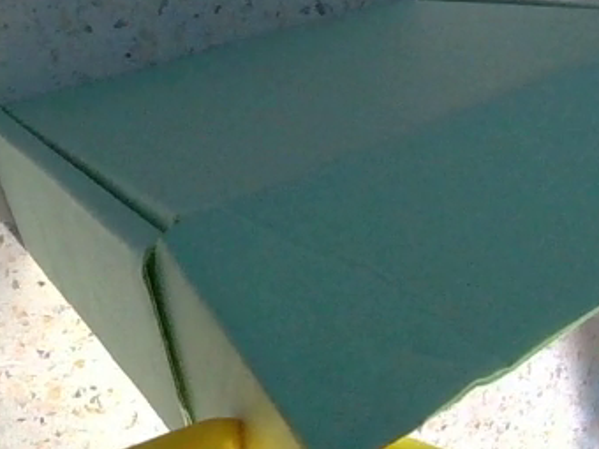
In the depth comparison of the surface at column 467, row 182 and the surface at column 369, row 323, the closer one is the surface at column 369, row 323.
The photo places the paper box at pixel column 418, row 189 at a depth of 11 cm.
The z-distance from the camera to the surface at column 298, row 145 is 12 cm.
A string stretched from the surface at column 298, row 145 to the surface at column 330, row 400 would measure 5 cm.
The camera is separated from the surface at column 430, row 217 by 10 cm.
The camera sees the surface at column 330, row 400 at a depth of 8 cm.
